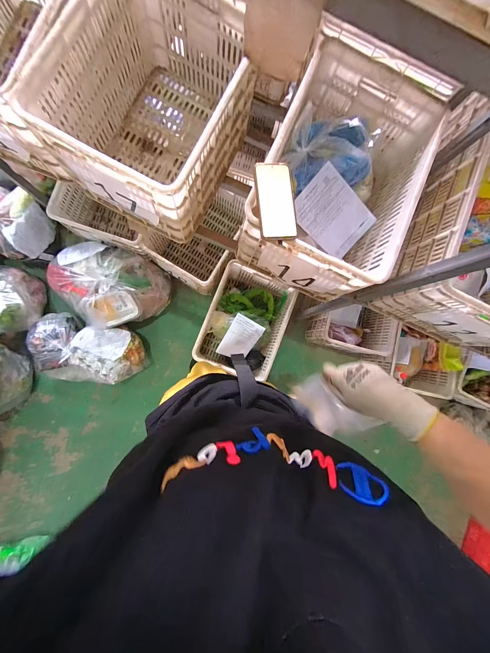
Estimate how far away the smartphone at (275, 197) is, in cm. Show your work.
Edges: (271, 164), (279, 242)
True size across the view ≈ 15.8 cm
Size in the image = √((279 − 271)² + (242 − 164)²) = 78 px
Focal length ≈ 250 px
Depth = focal length × true size ÷ size in the image = 250 × 15.8 ÷ 78 = 50.6 cm
